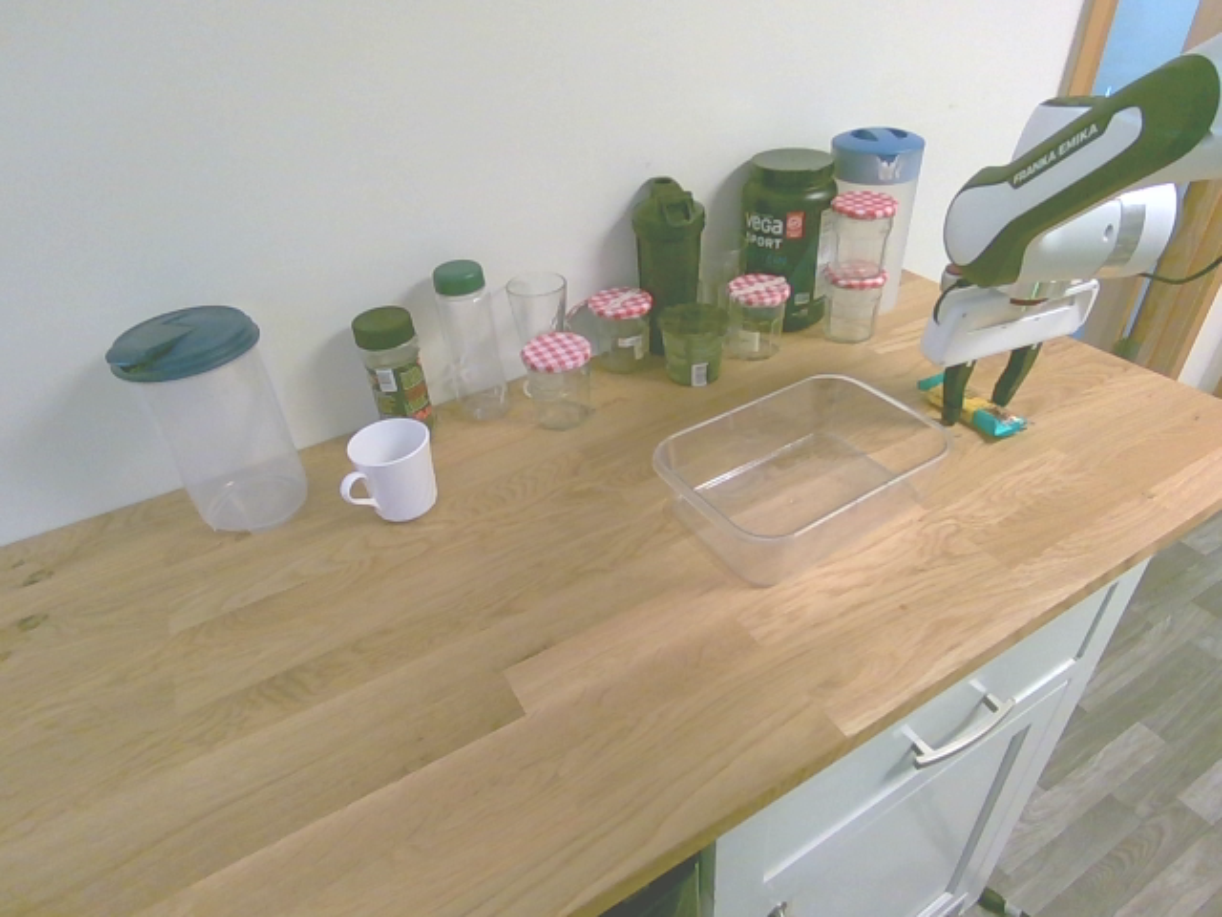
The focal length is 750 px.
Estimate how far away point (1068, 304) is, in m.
0.799
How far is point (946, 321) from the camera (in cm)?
75.6
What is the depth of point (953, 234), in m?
0.641
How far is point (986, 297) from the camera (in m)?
0.751
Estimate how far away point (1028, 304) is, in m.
0.757
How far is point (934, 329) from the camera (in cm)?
77.1
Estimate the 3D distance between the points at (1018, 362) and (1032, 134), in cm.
26.6
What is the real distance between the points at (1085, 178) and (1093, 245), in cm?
11.7
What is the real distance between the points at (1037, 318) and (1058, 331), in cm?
4.6
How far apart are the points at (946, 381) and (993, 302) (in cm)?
11.2
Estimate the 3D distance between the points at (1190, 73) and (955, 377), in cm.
40.8
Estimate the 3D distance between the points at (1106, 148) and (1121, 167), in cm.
1.9
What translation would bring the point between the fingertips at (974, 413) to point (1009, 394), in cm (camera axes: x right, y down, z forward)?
3.4, -2.2, -1.2
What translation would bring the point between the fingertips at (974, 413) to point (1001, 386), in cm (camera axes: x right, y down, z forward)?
3.0, -3.1, -0.4
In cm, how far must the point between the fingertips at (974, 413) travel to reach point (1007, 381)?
5.0
